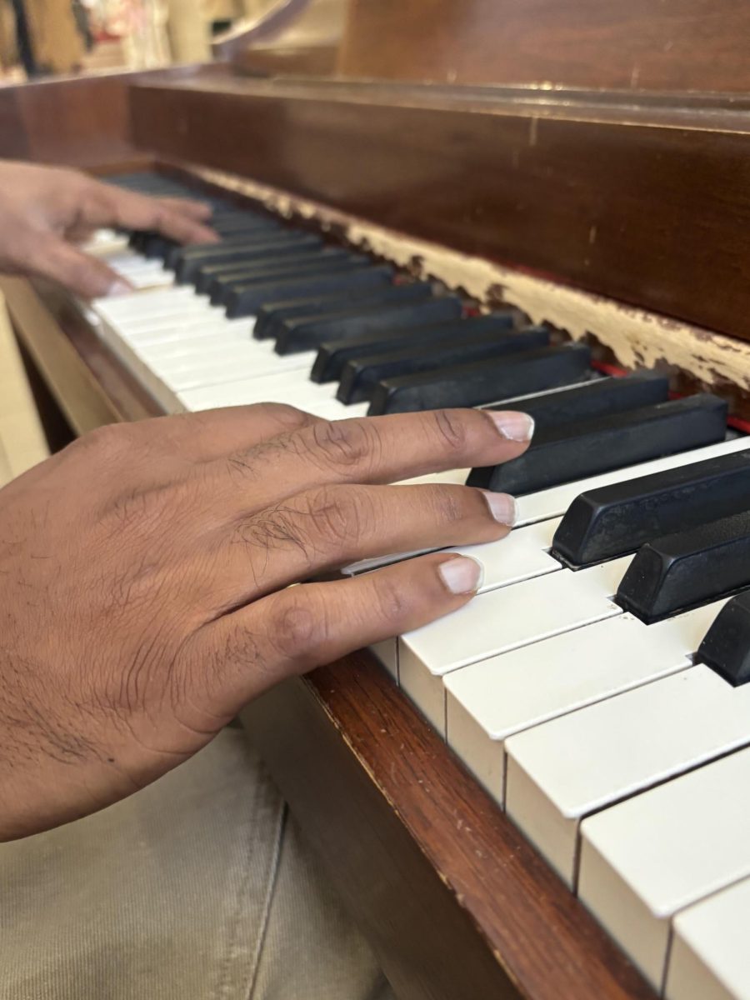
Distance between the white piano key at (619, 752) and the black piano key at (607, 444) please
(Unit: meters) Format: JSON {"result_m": 0.119}
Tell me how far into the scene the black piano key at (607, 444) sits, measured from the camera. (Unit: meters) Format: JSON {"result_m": 0.378}
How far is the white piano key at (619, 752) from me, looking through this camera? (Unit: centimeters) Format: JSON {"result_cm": 28.0}
